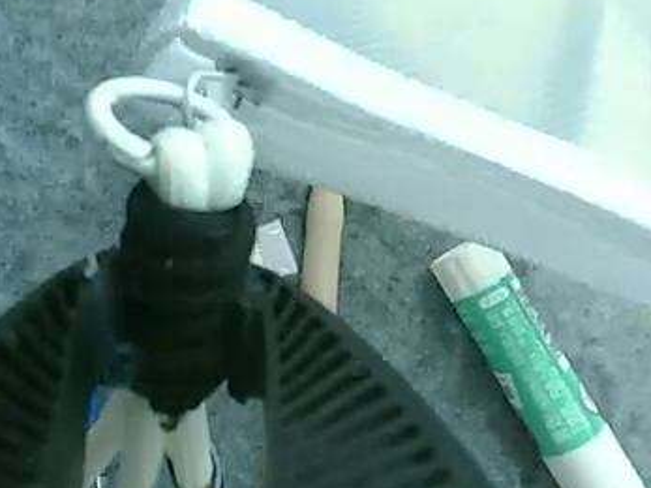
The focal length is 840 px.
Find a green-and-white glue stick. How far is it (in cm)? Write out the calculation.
Position in the image: (535, 380)
Edge pixels: (510, 403), (571, 366)
Span in pixels = √((571 - 510)² + (403 - 366)²) = 71 px
Physical span ≈ 1.9 cm
Distance from the camera = focal length × physical span / span in pixels = 840 × 1.9 / 71 = 22.5 cm
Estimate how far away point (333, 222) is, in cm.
24.5
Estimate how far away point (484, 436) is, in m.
0.24
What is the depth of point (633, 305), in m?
0.25
